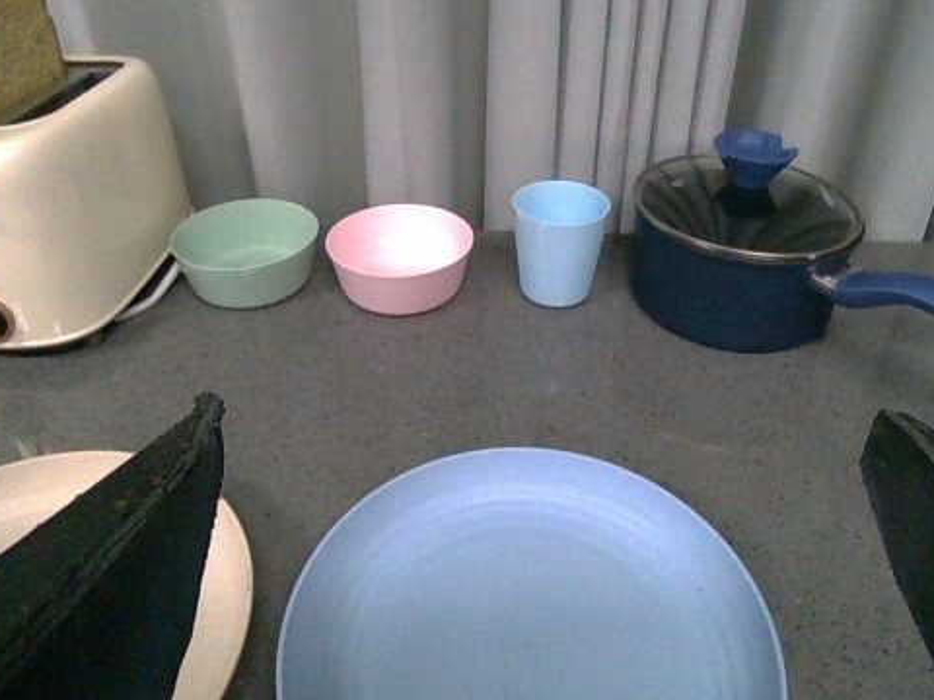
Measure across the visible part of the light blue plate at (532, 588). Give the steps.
Physical size: about 21.7 cm
Edge pixels: (298, 581), (754, 581)
Size in the image = 754 - 298 = 456 px
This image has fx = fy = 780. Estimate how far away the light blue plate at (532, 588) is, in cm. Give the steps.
Distance from the camera = focal length * physical size / size in the image = 780 * 21.7 / 456 = 37.1 cm
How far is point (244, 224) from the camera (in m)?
0.67
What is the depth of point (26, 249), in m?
0.50
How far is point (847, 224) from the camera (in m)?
0.56
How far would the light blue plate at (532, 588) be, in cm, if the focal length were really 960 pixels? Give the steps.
Distance from the camera = focal length * physical size / size in the image = 960 * 21.7 / 456 = 45.7 cm
